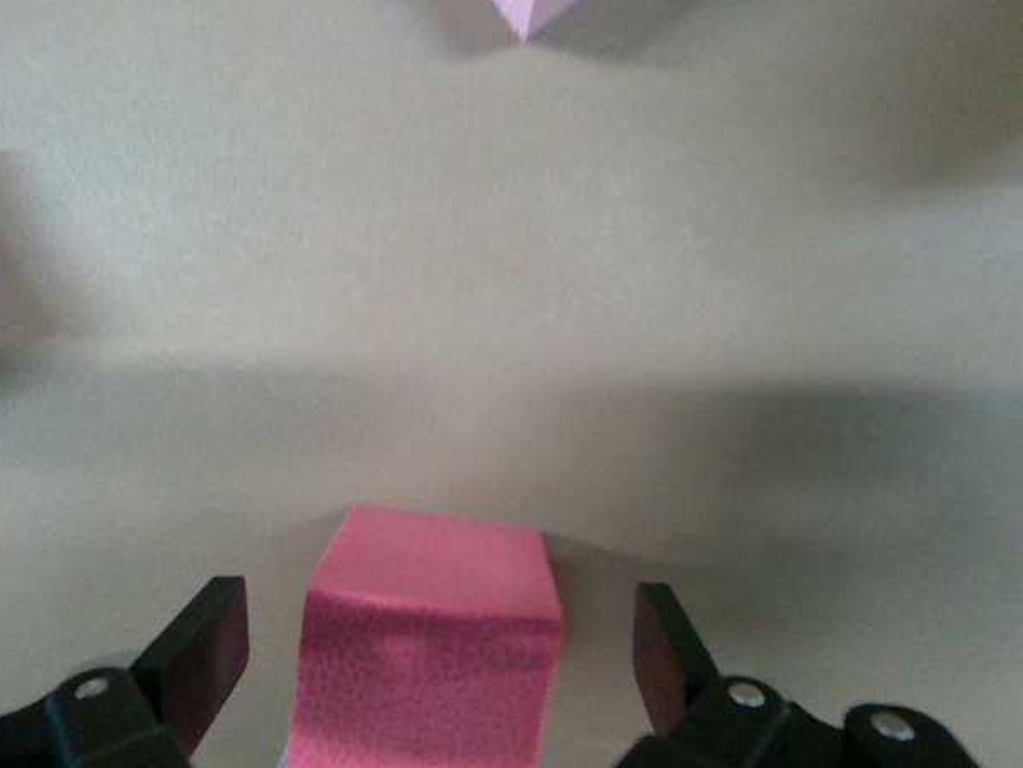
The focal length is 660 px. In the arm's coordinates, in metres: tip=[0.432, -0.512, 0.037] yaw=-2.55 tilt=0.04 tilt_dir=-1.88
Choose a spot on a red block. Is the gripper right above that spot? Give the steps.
Red block: pixel (429, 634)
Spot straight below the gripper: (442, 616)
Offset right in the image: about -0.003 m
Offset up in the image: about 0.002 m
Image right, in the arm's axes = (cos(yaw), sin(yaw)) = (cos(-2.55), sin(-2.55)) = (-0.830, -0.558)
Image up, in the arm's axes = (-sin(yaw), cos(yaw)) = (0.558, -0.830)
Move = offset right * image right + offset up * image up = -0.003 * (-0.830, -0.558) + 0.002 * (0.558, -0.830) = (0.004, 0.000) m
Goal = tip + move = (0.432, -0.512) + (0.004, 0.000) = (0.436, -0.512) m
Length of the move = sqrt(0.004^2 + 0.000^2) = 0.004 m
Lined up (within 0.02 m)? 0.004 < 0.02, so yes
